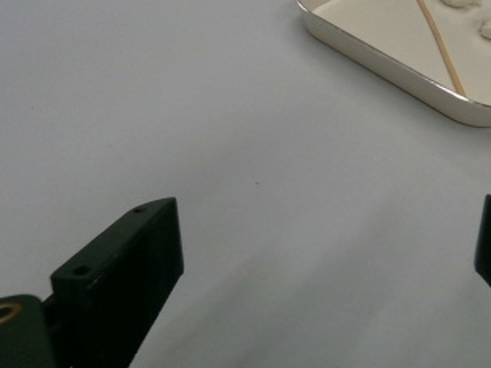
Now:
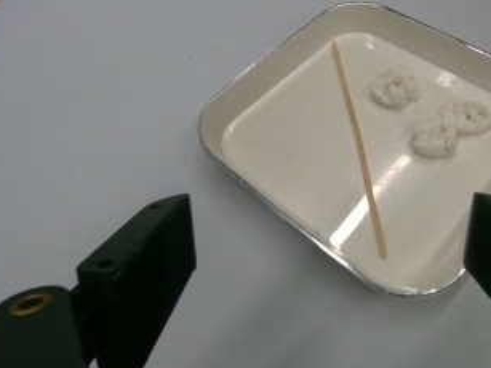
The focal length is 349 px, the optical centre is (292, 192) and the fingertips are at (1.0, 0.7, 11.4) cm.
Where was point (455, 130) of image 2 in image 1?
out of view
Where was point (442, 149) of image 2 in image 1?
out of view
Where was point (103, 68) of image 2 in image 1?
out of view
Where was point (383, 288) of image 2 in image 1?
[476, 100]
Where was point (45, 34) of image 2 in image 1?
out of view
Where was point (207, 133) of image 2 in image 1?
[302, 1]
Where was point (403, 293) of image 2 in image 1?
out of view
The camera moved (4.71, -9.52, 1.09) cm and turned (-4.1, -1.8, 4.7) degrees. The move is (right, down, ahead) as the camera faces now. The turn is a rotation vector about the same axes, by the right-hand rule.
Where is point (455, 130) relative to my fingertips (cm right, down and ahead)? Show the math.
Same point in image 1: out of view, so can't triangulate
Depth by eye: about 18.0 cm
Right of the camera = (x - centre x) * depth / focal length = (455 - 292) * 18.0 / 349 = 8.4 cm
Down from the camera = (y - centre y) * depth / focal length = (130 - 192) * 18.0 / 349 = -3.2 cm
From the fingertips = (right, down, depth) - fingertips = (8.4, -3.2, 18.0) - (1.0, 0.7, 11.4) = (7.4, -3.9, 6.6) cm
Between the fingers? no
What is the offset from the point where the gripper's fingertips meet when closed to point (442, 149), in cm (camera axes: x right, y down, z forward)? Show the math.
Same point in image 1: out of view, so can't triangulate
Depth by eye: about 17.8 cm
Right of the camera = (x - centre x) * depth / focal length = (442 - 292) * 17.8 / 349 = 7.7 cm
Down from the camera = (y - centre y) * depth / focal length = (149 - 192) * 17.8 / 349 = -2.2 cm
From the fingertips = (right, down, depth) - fingertips = (7.7, -2.2, 17.8) - (1.0, 0.7, 11.4) = (6.7, -2.9, 6.4) cm
Between the fingers? no
